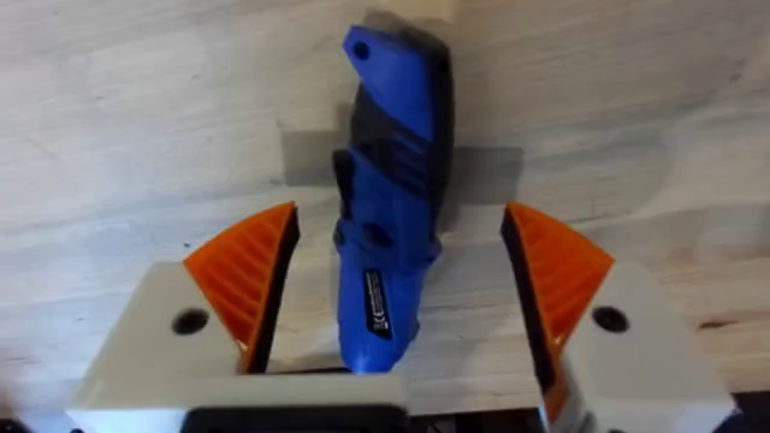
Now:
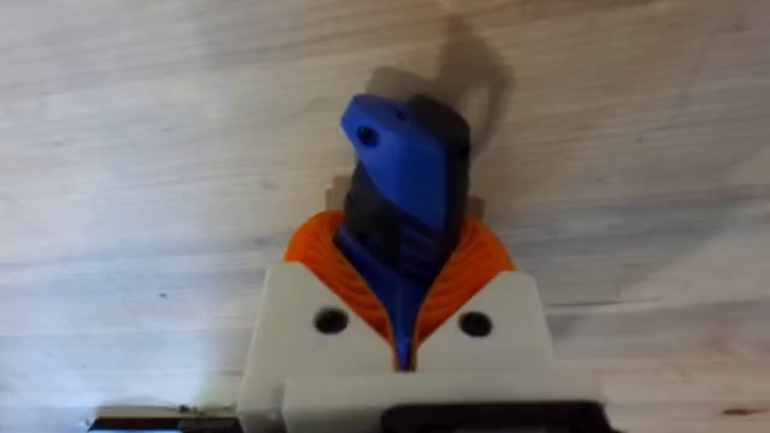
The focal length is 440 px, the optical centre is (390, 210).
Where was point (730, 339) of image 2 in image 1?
[697, 249]
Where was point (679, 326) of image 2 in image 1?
[650, 239]
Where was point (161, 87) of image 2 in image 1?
[189, 36]
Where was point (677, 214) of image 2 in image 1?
[635, 126]
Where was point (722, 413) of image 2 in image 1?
[700, 327]
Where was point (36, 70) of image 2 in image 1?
[82, 28]
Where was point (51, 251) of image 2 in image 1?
[85, 207]
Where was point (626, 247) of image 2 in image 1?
[595, 161]
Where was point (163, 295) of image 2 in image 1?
[186, 245]
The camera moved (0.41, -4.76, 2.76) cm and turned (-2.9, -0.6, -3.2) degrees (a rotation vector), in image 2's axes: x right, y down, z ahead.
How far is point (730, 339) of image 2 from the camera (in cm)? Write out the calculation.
Match in image 1: (697, 249)
Lens distortion: small
With the camera's turn undone = (697, 249) rotated by (2.9, 0.6, 3.2) degrees = (701, 244)
Shift in y = 244 - 339 = -95 px
Pixels from centre = 244 - 210 = 34 px
Depth = (focal length * move down - pixels from centre * move ahead) / shift = (440 * (-4.76) - 34 * 2.76) / (-95) = (-2094.4 - 93.84) / (-95) = -2188.24 / (-95) = 23.0 cm
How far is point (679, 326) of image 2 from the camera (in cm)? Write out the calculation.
Match in image 1: (650, 239)
Lens distortion: small
With the camera's turn undone = (650, 239) rotated by (2.9, 0.6, 3.2) degrees = (654, 231)
Shift in y = 231 - 326 = -95 px
Pixels from centre = 231 - 210 = 21 px
Depth = (focal length * move down - pixels from centre * move ahead) / shift = (440 * (-4.76) - 21 * 2.76) / (-95) = (-2094.4 - 57.96) / (-95) = -2152.36 / (-95) = 22.7 cm
